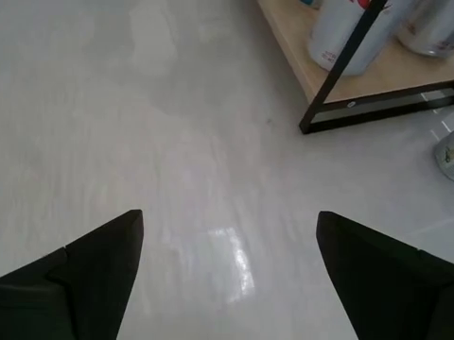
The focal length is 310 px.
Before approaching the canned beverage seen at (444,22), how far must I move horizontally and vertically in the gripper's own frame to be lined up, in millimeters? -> Go 203 millimeters right and 85 millimeters up.
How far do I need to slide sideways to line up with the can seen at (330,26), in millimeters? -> Probably 97 millimeters right.
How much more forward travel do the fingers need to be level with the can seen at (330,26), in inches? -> Approx. 7.4 inches.
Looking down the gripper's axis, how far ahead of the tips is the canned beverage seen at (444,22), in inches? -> Estimated 8.0 inches.
